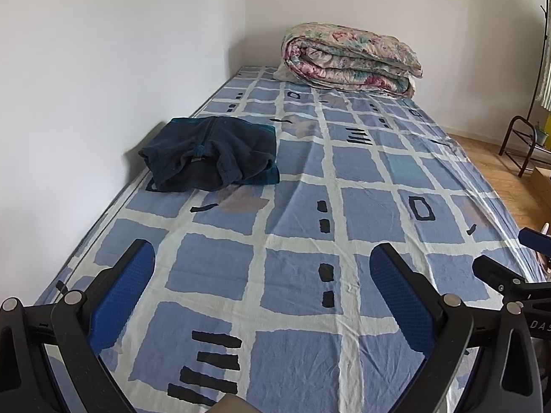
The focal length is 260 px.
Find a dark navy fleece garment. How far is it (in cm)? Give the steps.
Location: (210, 153)
Endpoints: (142, 157), (275, 150)
Apparent size = sqrt((275 - 142)^2 + (157 - 150)^2) = 133 px
Actual size: about 29.3 cm
Distance = focal length * actual size / apparent size = 260 * 29.3 / 133 = 57.3 cm
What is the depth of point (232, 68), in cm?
139.2
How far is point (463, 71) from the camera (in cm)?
146.8
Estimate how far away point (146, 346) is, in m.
0.262
